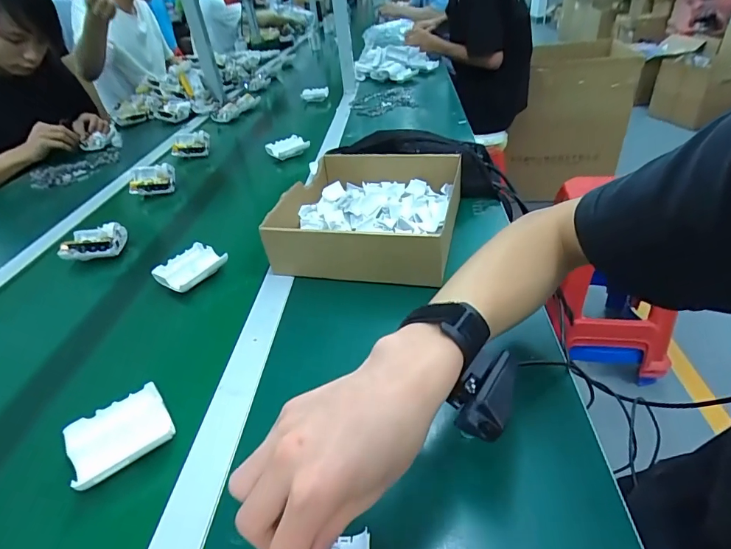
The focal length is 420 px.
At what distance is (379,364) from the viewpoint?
271 millimetres

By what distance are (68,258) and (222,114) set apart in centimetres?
65.6

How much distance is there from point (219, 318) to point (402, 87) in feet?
2.996

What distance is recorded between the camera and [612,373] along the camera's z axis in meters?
1.189

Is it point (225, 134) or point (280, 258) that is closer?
point (280, 258)

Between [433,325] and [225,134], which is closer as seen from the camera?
[433,325]

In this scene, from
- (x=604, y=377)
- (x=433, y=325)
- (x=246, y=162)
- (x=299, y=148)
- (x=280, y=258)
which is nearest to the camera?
(x=433, y=325)

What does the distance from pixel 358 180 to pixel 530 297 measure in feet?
1.345

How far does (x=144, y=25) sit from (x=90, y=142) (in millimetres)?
724

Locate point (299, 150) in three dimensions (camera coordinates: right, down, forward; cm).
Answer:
(-13.8, -25.9, 87.9)

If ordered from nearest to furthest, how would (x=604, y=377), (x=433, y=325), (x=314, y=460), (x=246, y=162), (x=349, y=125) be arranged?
(x=314, y=460), (x=433, y=325), (x=349, y=125), (x=604, y=377), (x=246, y=162)

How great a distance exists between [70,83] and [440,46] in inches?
50.08

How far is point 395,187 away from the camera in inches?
25.57

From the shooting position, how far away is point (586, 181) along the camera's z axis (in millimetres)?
1127

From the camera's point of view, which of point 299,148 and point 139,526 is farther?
point 299,148

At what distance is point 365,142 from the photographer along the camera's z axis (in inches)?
27.03

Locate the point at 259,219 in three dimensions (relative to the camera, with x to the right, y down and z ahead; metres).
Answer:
(-0.411, -0.212, 1.628)

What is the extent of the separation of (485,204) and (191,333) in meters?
0.469

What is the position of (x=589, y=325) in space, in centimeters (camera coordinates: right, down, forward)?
(57.7, 13.0, 108.3)

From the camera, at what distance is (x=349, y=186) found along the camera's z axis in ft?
2.230

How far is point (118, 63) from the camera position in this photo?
142.5 centimetres

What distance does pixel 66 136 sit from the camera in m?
1.017

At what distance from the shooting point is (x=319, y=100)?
120.4cm
